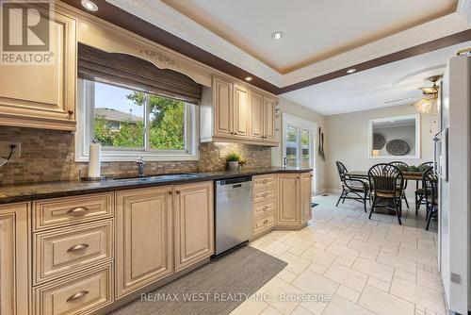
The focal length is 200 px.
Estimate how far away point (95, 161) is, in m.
1.724
